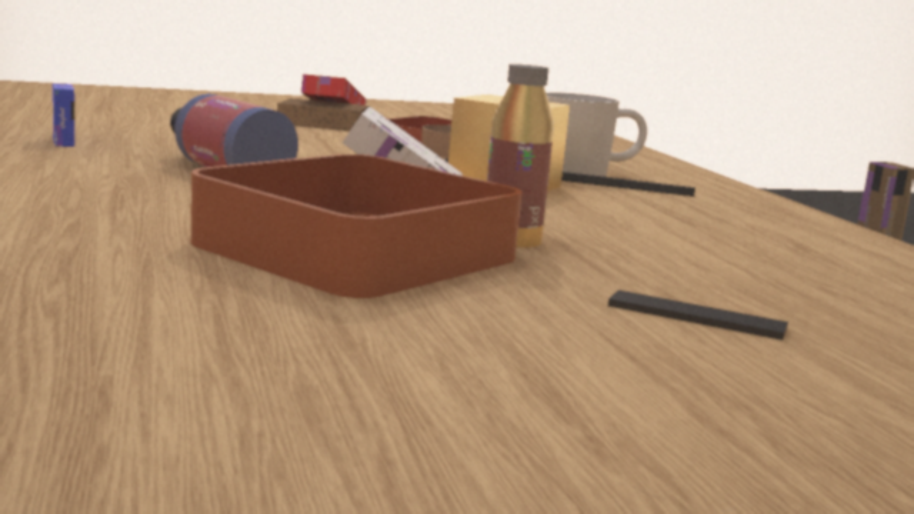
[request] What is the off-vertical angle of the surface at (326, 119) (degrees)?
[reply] 0 degrees
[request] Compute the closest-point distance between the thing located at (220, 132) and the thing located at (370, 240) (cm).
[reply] 11.9 cm
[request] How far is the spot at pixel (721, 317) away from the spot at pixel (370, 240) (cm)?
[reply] 21.5 cm
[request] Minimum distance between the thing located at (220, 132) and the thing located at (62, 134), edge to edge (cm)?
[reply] 9.6 cm
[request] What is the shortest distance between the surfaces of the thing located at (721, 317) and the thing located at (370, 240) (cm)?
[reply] 9.1 cm
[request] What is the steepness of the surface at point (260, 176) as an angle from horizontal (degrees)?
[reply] 90 degrees
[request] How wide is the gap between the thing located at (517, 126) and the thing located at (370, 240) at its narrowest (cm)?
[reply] 1.4 cm
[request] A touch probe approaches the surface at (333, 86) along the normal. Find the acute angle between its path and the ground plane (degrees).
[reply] 15 degrees
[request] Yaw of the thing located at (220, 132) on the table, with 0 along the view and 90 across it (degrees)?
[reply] 43 degrees
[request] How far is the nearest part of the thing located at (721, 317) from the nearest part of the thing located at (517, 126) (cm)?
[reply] 12.4 cm
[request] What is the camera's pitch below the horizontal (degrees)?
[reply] 15 degrees
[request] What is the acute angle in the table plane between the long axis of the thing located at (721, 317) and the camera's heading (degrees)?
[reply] 68 degrees
